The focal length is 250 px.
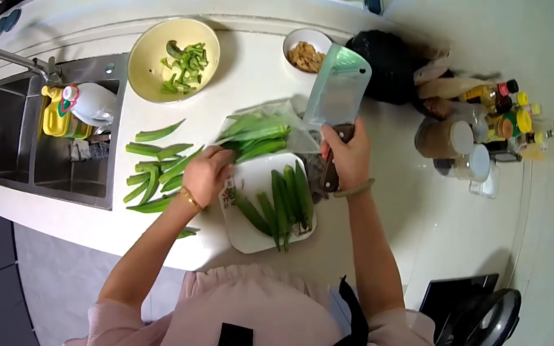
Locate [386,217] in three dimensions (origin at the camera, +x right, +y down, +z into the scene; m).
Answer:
(0.274, 0.105, 0.571)

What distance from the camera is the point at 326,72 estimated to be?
0.386 m

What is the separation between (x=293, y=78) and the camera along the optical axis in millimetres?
553

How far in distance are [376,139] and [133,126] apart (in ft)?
1.887

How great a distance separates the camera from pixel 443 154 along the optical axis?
0.513m

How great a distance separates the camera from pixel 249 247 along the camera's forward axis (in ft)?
1.669

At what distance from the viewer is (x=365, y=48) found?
1.492ft

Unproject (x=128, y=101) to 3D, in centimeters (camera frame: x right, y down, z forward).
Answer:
(-35.4, -18.1, 51.7)

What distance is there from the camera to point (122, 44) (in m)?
0.506

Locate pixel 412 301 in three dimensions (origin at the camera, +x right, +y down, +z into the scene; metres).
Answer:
(0.422, 0.372, 0.604)

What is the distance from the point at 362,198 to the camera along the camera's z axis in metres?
0.347

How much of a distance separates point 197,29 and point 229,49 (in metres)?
0.100

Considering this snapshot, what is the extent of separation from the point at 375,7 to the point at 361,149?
0.989ft

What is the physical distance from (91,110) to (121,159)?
16.2 cm

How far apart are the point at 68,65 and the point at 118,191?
447 millimetres

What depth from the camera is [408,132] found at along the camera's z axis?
0.581 m

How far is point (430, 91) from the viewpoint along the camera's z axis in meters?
0.493
